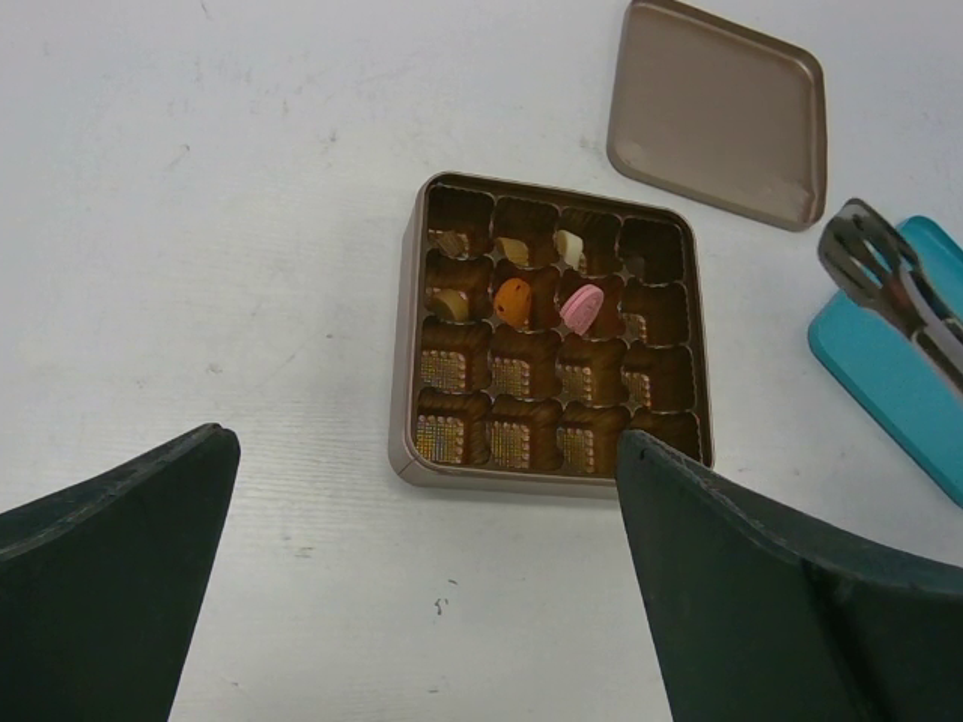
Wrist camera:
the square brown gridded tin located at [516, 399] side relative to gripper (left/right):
right
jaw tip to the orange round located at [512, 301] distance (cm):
27
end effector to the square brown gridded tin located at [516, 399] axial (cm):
15
